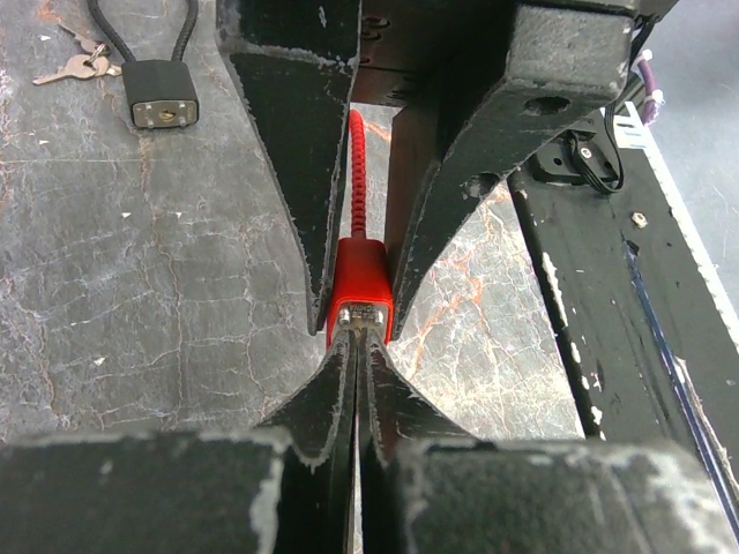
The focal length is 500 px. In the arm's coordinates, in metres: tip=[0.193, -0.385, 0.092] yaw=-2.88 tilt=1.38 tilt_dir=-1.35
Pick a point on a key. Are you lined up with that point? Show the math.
Key: pixel (76, 69)
Where the gripper would land if lowered straight down: (321, 407)
Error right in the picture ≈ -0.139 m
Error up in the picture ≈ 0.172 m
Picture right, in the arm's axes = (cos(yaw), sin(yaw)) = (cos(-2.88), sin(-2.88)) = (-0.966, -0.259)
Picture up, in the arm's axes = (-sin(yaw), cos(yaw)) = (0.259, -0.966)
Move = error right × picture right + error up × picture up = -0.139 × (-0.966, -0.259) + 0.172 × (0.259, -0.966) = (0.179, -0.130) m
New position = tip + move = (0.193, -0.385) + (0.179, -0.130) = (0.372, -0.515) m
Distance to move = √(0.179² + (-0.130)²) = 0.221 m
Lined up (within 0.02 m)? 0.221 ≥ 0.02, so no
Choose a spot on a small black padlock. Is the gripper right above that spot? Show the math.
Small black padlock: pixel (161, 95)
Where the gripper would land if lowered straight down: (321, 407)
Error right in the picture ≈ -0.090 m
Error up in the picture ≈ 0.147 m
Picture right, in the arm's axes = (cos(yaw), sin(yaw)) = (cos(-2.88), sin(-2.88)) = (-0.966, -0.259)
Picture up, in the arm's axes = (-sin(yaw), cos(yaw)) = (0.259, -0.966)
Move = error right × picture right + error up × picture up = -0.090 × (-0.966, -0.259) + 0.147 × (0.259, -0.966) = (0.125, -0.119) m
New position = tip + move = (0.193, -0.385) + (0.125, -0.119) = (0.318, -0.504) m
Distance to move = √(0.125² + (-0.119)²) = 0.173 m
Lined up (within 0.02 m)? 0.173 ≥ 0.02, so no
